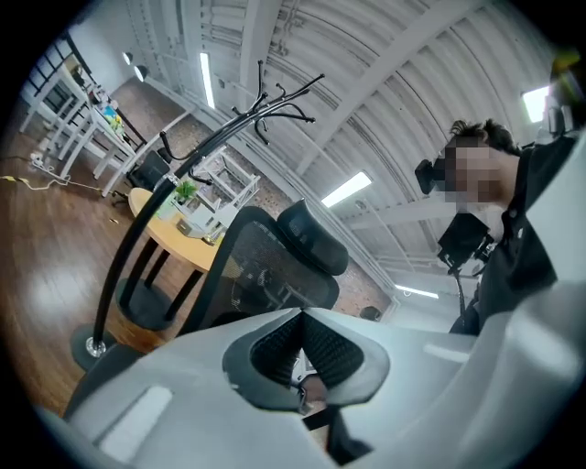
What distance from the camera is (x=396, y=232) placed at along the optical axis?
254.5cm

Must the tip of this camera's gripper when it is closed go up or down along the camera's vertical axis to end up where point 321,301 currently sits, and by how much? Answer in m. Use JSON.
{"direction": "down", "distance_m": 0.217}

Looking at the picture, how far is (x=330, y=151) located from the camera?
84.96 inches

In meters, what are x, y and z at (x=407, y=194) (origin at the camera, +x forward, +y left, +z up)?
(1.775, -1.736, 0.668)

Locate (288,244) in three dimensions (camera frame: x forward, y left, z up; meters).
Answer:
(0.469, 0.027, -0.024)

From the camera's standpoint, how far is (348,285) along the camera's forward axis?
3.632 m

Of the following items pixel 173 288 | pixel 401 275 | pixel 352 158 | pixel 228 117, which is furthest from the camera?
pixel 401 275

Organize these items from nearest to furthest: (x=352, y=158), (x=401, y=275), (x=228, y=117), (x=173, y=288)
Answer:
(x=173, y=288), (x=352, y=158), (x=228, y=117), (x=401, y=275)

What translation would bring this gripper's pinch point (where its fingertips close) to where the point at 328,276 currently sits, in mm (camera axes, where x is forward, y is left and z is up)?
(463, -126, -114)

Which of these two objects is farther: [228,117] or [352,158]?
[228,117]

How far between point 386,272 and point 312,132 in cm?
403.8

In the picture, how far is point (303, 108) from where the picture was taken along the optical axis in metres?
1.727

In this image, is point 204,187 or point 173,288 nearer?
point 173,288

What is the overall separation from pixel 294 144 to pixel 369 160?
4.977 ft

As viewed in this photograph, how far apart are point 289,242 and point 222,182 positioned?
244.7 cm

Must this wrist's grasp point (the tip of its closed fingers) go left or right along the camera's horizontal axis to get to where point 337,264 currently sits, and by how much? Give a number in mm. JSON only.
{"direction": "right", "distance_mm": 157}

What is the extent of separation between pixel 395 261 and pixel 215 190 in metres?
4.611

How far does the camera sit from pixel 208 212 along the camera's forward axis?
109.4cm

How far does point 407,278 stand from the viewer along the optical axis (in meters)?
3.208

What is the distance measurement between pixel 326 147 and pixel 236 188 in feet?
6.783

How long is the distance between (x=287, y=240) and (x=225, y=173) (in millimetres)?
3210

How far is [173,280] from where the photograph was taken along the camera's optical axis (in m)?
1.330

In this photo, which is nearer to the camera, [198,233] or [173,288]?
[198,233]

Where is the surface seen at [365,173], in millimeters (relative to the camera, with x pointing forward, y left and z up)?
(1452, -813, 754)

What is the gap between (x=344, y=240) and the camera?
11.306 feet

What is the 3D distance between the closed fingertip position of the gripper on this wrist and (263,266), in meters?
0.316

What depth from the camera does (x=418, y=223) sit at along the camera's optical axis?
196.7 centimetres
